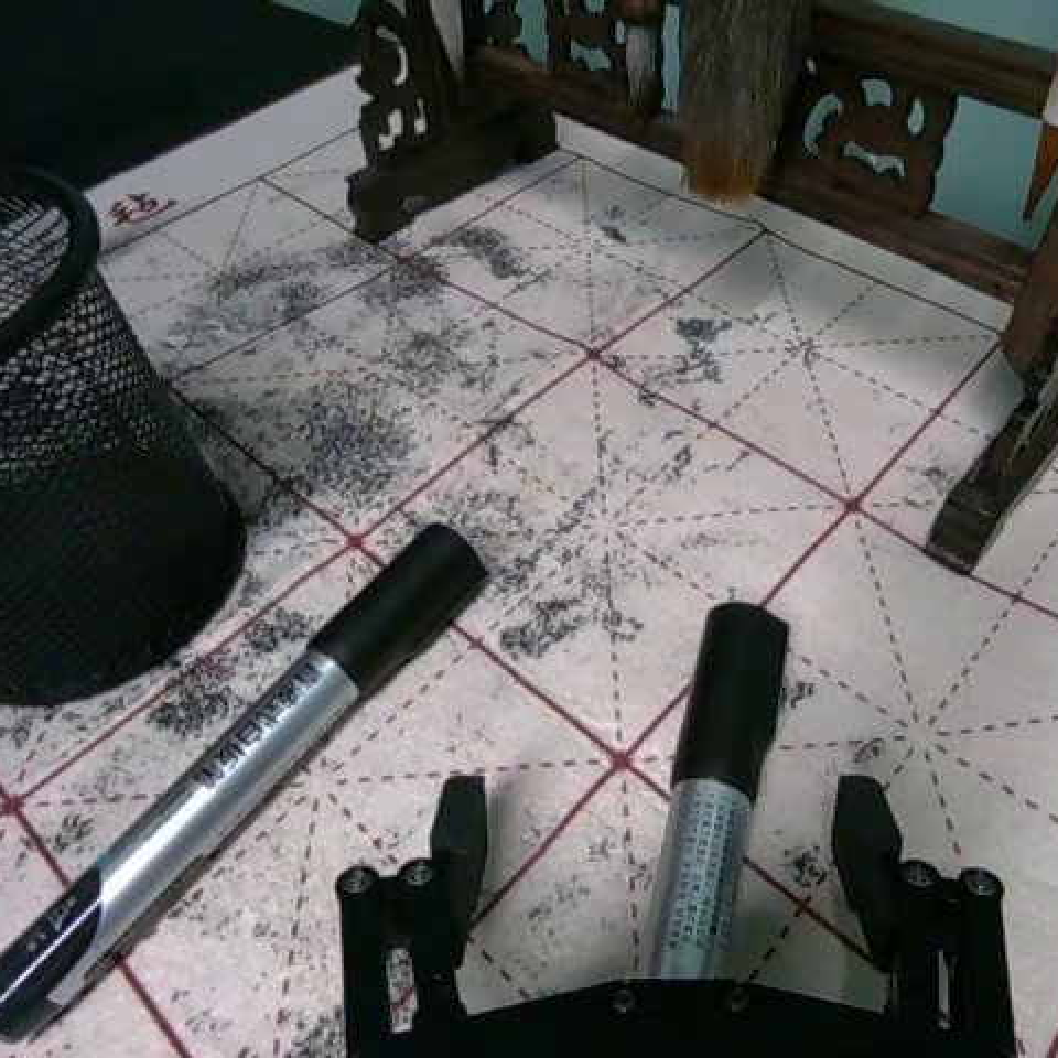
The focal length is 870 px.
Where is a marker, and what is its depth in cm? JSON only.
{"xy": [393, 618], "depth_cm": 21.5}
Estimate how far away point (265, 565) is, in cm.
24.4
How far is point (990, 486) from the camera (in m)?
0.22
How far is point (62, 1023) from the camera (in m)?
0.17
